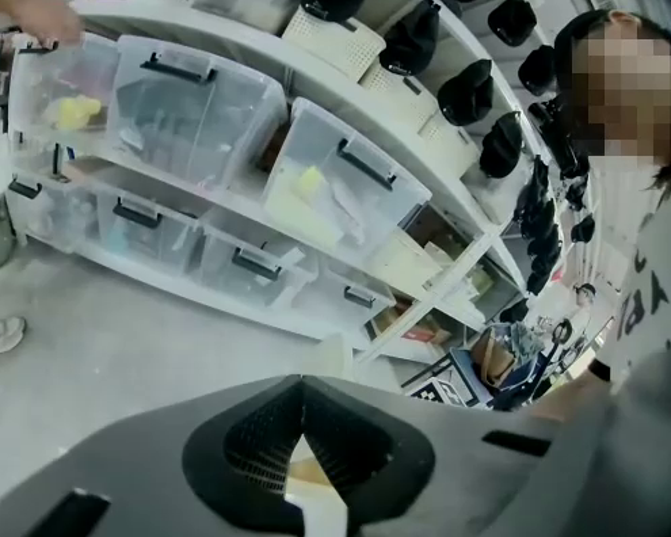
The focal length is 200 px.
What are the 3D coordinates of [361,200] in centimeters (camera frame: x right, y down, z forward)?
(7.3, -18.7, 55.2)

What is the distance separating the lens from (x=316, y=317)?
3.278ft

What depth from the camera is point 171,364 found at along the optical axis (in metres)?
0.569

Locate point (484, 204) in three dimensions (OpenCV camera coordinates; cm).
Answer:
(57.7, -24.5, 70.6)

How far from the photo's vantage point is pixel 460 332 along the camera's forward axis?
1.638 meters

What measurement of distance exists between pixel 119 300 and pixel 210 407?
3.230 ft

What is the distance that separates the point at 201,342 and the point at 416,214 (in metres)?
1.457

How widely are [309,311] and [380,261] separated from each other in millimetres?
456

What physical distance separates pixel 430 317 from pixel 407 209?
53.66 inches

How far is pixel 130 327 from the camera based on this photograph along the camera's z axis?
54.0 cm

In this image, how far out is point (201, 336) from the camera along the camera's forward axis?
0.724 meters

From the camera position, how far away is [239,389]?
0.265 ft

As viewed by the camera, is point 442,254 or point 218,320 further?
point 442,254

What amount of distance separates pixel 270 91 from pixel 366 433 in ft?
1.678

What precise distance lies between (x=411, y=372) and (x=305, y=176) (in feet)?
5.104

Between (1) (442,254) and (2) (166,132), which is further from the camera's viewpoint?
(1) (442,254)

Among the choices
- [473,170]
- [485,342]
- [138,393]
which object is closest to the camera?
[138,393]

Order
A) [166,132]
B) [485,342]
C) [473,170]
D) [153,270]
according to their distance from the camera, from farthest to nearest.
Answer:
[485,342] → [473,170] → [153,270] → [166,132]

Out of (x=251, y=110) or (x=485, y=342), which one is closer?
(x=251, y=110)

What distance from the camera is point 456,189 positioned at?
683 millimetres

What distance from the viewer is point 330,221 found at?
23.01 inches

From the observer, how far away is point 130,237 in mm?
517

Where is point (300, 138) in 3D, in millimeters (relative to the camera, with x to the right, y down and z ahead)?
(-72, -298, 421)
